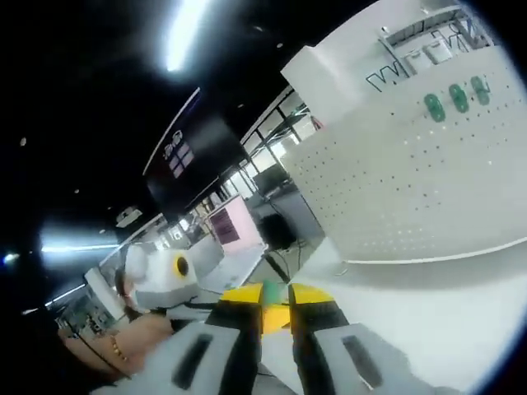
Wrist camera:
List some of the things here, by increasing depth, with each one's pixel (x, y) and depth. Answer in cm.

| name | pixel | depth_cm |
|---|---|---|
| black wall-mounted screen | [199, 146] | 57.1 |
| black computer monitor | [274, 176] | 303.3 |

